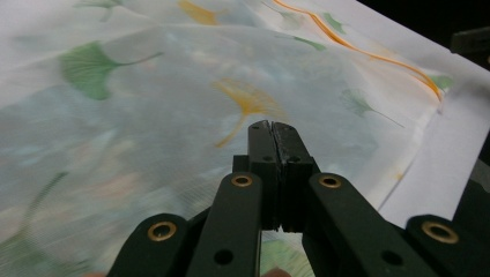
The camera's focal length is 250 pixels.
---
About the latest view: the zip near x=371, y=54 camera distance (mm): 354
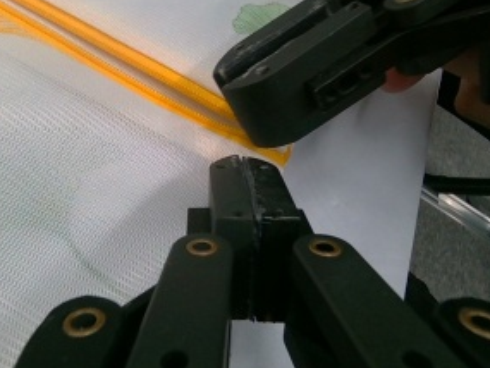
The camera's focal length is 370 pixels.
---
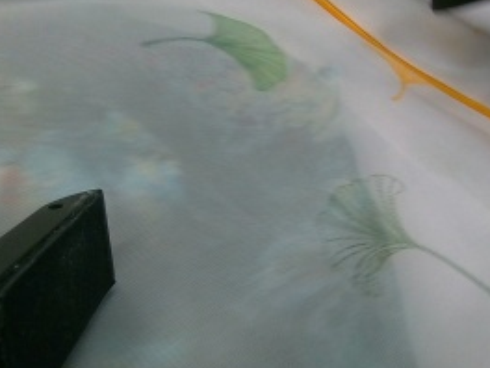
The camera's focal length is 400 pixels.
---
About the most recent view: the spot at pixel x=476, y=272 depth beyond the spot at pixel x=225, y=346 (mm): 43
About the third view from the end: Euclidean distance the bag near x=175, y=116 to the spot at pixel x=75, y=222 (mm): 84
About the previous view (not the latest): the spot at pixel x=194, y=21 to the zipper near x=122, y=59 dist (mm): 39
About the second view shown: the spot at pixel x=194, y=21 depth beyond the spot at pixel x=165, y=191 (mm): 40
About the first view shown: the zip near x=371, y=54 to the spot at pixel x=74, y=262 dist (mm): 394
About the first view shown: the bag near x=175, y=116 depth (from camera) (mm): 174
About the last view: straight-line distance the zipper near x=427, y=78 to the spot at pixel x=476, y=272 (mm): 128
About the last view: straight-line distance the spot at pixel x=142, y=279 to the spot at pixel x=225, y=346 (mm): 29
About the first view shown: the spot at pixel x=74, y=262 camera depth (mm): 118
